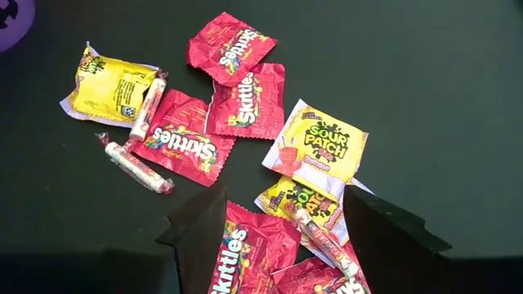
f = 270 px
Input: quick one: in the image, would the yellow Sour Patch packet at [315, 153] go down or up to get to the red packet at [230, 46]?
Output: up
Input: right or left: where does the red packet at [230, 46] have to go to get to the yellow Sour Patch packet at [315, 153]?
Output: right
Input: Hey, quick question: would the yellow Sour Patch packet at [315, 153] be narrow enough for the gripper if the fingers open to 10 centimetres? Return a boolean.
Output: true
